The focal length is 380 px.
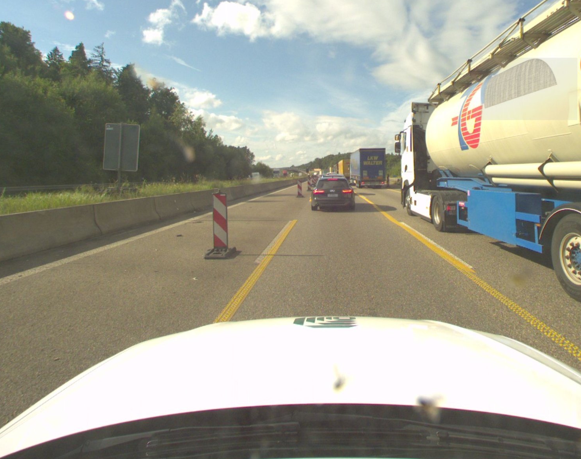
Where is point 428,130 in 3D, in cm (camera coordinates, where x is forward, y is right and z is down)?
(1019, 395, -275)

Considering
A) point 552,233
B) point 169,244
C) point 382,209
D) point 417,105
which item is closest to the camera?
point 552,233

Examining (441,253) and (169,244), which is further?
(169,244)

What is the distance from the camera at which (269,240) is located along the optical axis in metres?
9.06

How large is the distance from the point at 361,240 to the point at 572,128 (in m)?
5.10

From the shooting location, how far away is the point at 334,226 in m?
11.1

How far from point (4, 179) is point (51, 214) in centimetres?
3275

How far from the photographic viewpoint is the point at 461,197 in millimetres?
9152

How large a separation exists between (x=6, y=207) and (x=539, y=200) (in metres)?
9.98

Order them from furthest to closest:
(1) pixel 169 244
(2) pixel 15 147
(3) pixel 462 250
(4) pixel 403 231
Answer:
(2) pixel 15 147 → (4) pixel 403 231 → (1) pixel 169 244 → (3) pixel 462 250

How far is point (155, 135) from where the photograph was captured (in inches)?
2553

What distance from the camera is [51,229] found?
29.6 ft

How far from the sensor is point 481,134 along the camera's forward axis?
6600 mm

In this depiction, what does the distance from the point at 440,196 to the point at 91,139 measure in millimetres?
44099

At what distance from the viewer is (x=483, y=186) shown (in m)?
7.83

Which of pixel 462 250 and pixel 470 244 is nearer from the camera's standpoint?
pixel 462 250

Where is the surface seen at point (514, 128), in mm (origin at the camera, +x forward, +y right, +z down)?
(5466, 3470, -1516)

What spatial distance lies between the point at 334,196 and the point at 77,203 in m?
8.78

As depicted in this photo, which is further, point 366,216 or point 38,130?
point 38,130

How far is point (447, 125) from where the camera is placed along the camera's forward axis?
27.5 ft

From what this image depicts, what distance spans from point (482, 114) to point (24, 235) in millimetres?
9280

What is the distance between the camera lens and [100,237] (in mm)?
10333

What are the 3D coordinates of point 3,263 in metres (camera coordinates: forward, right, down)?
(7.59, -5.20, 0.54)
